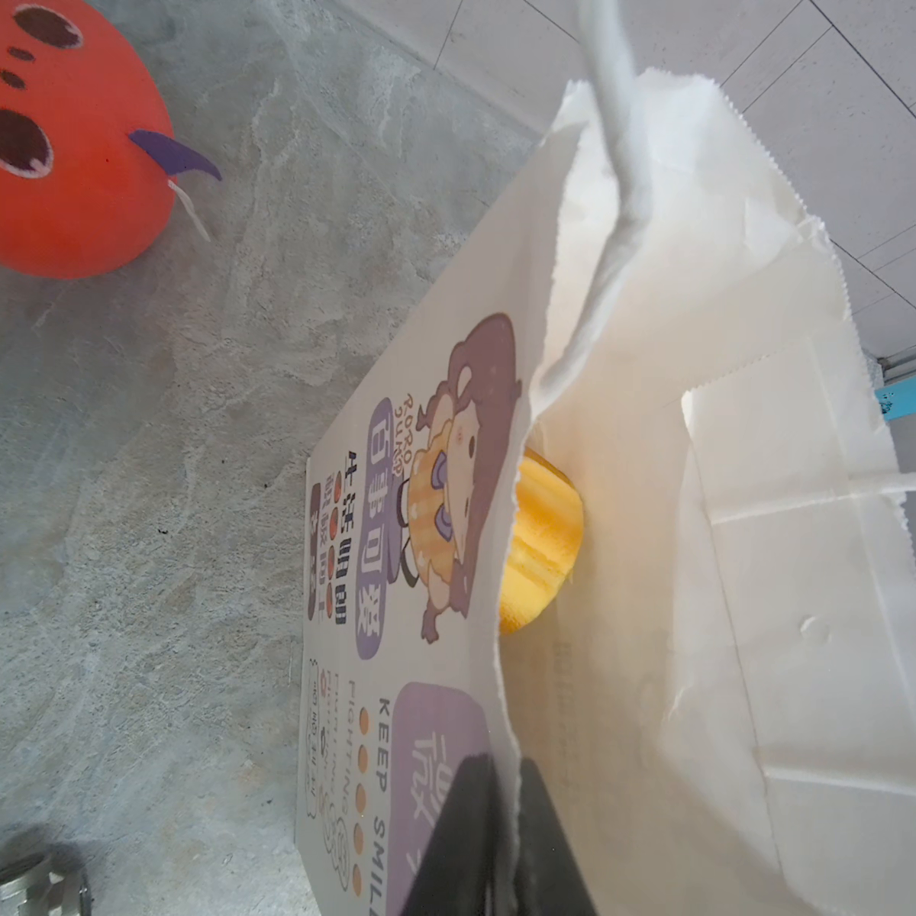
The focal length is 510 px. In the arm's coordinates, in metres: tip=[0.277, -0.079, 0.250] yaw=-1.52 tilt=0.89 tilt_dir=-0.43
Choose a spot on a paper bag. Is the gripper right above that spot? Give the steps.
Paper bag: pixel (730, 653)
Spot straight below the gripper: (417, 750)
Gap right in the image ~ 0.138 m
Gap up in the image ~ 0.019 m
Image right, in the arm's axes = (cos(yaw), sin(yaw)) = (cos(-1.52), sin(-1.52)) = (0.051, -0.999)
Image up, in the arm's axes = (-sin(yaw), cos(yaw)) = (0.999, 0.051)
Move = gap right * image right + gap up * image up = 0.138 * (0.051, -0.999) + 0.019 * (0.999, 0.051) = (0.026, -0.137) m
Target = tip + move = (0.277, -0.079) + (0.026, -0.137) = (0.303, -0.216) m
Distance to move = sqrt(0.026**2 + (-0.137)**2) = 0.139 m
Lined up (within 0.02 m)? 0.139 >= 0.02, so no
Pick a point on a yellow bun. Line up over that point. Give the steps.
Yellow bun: pixel (552, 513)
Spot straight below the gripper: (417, 750)
Gap right in the image ~ 0.106 m
Gap up in the image ~ 0.086 m
Image right, in the arm's axes = (cos(yaw), sin(yaw)) = (cos(-1.52), sin(-1.52)) = (0.051, -0.999)
Image up, in the arm's axes = (-sin(yaw), cos(yaw)) = (0.999, 0.051)
Move = gap right * image right + gap up * image up = 0.106 * (0.051, -0.999) + 0.086 * (0.999, 0.051) = (0.091, -0.102) m
Target = tip + move = (0.277, -0.079) + (0.091, -0.102) = (0.368, -0.181) m
Distance to move = sqrt(0.091**2 + (-0.102)**2) = 0.137 m
Already lined up (within 0.02 m)? 0.137 >= 0.02, so no
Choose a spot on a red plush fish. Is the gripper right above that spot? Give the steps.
Red plush fish: pixel (2, 100)
Spot straight below the gripper: (417, 750)
Gap right in the image ~ -0.146 m
Gap up in the image ~ 0.226 m
Image right, in the arm's axes = (cos(yaw), sin(yaw)) = (cos(-1.52), sin(-1.52)) = (0.051, -0.999)
Image up, in the arm's axes = (-sin(yaw), cos(yaw)) = (0.999, 0.051)
Move = gap right * image right + gap up * image up = -0.146 * (0.051, -0.999) + 0.226 * (0.999, 0.051) = (0.218, 0.157) m
Target = tip + move = (0.277, -0.079) + (0.218, 0.157) = (0.495, 0.078) m
Distance to move = sqrt(0.218**2 + 0.157**2) = 0.269 m
Lined up (within 0.02 m)? 0.269 >= 0.02, so no
